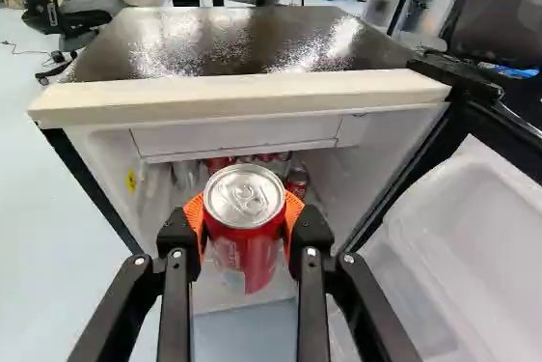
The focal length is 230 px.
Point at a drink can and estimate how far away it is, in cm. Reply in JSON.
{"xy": [243, 193], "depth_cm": 15.6}
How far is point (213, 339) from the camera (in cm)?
71.6
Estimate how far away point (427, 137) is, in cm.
29.8
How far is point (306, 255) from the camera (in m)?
0.124
